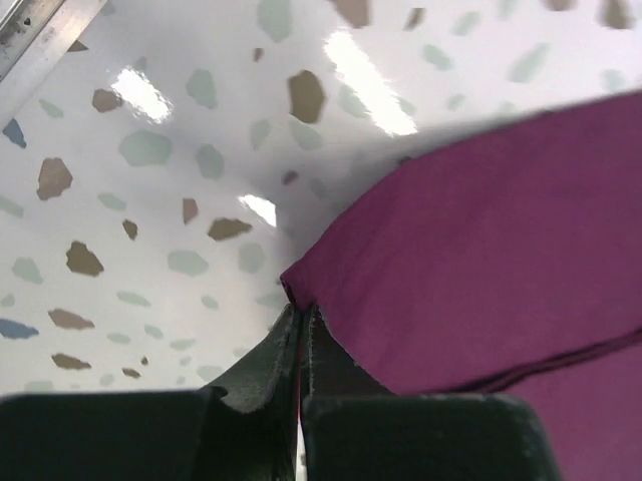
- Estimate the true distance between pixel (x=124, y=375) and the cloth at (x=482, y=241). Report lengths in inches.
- The real-world distance between pixel (x=124, y=375) and the cloth at (x=482, y=241) is approximately 8.5 in.
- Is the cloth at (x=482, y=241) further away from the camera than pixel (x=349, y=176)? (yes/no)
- yes
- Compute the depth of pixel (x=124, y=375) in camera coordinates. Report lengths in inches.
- Looking through the camera, pixel (x=124, y=375) is about 8.7 in away.
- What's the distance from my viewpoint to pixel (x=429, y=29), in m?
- From the lens, pixel (x=429, y=29) is about 0.155 m away.
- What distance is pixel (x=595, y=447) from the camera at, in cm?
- The estimated depth of pixel (x=595, y=447) from the camera is 30.8 cm.
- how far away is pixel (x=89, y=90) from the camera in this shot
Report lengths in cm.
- From where the picture was taken, pixel (x=89, y=90) is about 14.5 cm away.
